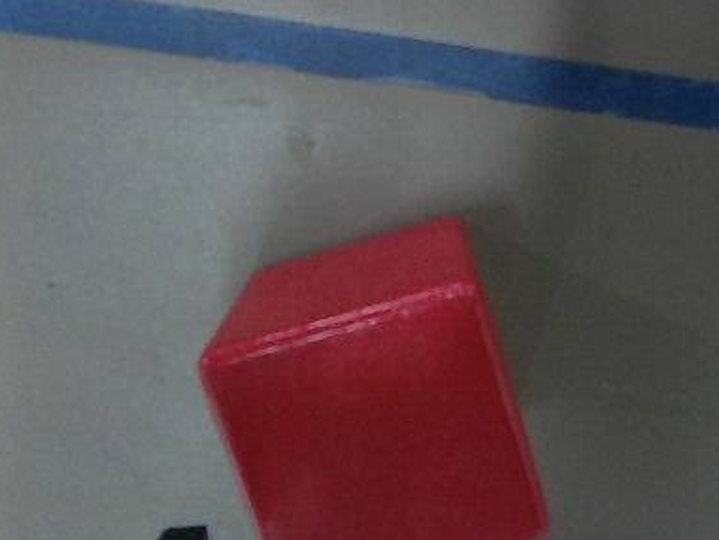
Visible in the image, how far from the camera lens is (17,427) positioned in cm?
20.5

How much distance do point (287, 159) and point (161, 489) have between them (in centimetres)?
8.3

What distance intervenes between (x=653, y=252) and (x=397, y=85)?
0.216 ft

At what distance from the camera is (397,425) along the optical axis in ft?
0.477

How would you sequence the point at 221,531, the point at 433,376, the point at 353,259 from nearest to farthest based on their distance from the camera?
1. the point at 433,376
2. the point at 353,259
3. the point at 221,531

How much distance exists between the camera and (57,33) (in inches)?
7.10

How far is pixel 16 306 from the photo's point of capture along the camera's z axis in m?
0.197

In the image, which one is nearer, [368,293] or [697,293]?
[368,293]

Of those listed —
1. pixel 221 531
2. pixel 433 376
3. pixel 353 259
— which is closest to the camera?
pixel 433 376

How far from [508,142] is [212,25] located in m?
0.066

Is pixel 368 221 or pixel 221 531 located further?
pixel 221 531

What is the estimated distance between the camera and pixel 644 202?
18.4cm

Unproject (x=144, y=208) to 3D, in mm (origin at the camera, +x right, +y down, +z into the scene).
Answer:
(-46, -13, 189)

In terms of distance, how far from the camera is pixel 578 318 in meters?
0.191

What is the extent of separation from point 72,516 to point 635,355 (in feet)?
0.441

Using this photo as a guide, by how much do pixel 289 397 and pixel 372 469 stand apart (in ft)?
0.061

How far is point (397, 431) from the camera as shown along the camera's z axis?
0.146 m

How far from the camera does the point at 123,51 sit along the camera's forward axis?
18.1cm

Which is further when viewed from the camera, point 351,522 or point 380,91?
point 380,91

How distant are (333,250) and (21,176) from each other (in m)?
0.068

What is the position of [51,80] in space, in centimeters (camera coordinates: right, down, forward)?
(-6.4, -3.9, 18.3)

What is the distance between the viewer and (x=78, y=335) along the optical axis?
0.650 feet

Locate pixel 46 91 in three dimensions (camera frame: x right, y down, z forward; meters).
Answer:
(-0.065, -0.037, 0.184)
